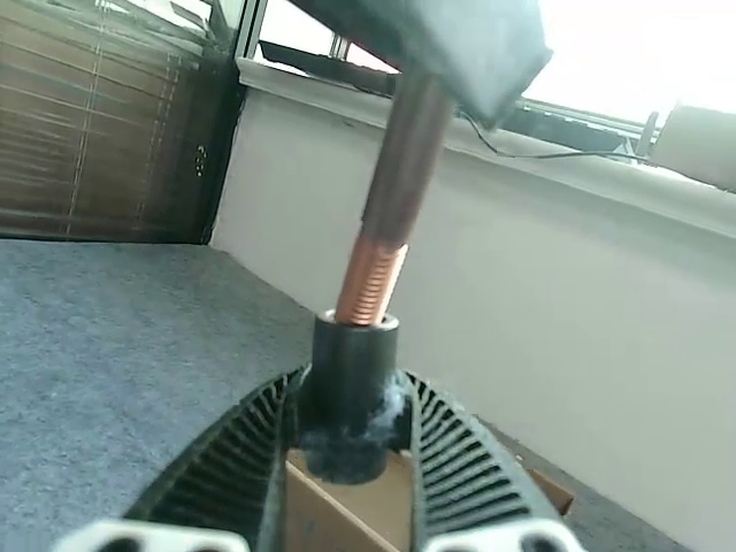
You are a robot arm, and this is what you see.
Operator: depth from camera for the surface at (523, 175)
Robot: The camera is separated from the surface at (523, 175) by 0.490 m.
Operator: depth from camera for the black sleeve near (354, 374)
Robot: The camera is separated from the black sleeve near (354, 374) by 0.104 m.
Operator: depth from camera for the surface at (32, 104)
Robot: The camera is separated from the surface at (32, 104) by 0.564 m.
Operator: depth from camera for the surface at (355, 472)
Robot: The camera is separated from the surface at (355, 472) by 0.106 m.
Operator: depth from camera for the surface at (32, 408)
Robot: The camera is separated from the surface at (32, 408) by 0.334 m.
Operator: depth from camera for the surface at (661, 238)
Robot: The camera is separated from the surface at (661, 238) by 0.424 m.
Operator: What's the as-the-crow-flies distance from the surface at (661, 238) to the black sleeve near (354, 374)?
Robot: The surface at (661, 238) and the black sleeve near (354, 374) are 0.399 m apart.
